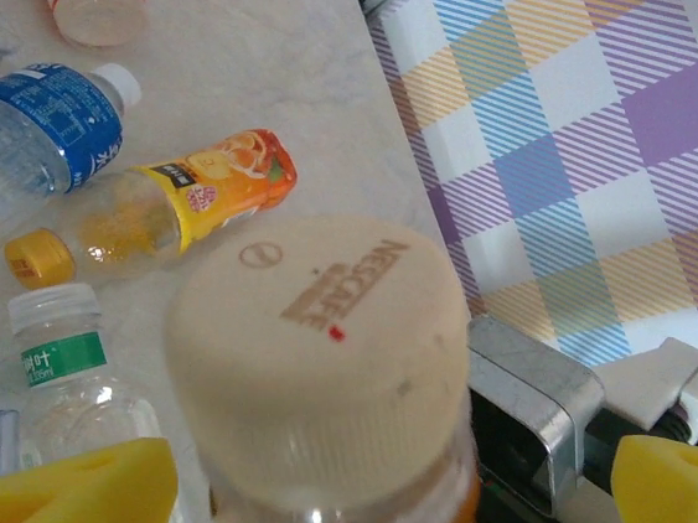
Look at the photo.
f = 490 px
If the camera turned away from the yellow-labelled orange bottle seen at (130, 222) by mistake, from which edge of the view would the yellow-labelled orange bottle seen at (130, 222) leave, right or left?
Left.
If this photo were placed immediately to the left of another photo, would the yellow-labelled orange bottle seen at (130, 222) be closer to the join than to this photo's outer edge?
No.
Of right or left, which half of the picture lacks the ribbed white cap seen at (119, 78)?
Right.
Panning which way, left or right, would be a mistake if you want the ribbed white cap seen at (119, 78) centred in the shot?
Right.
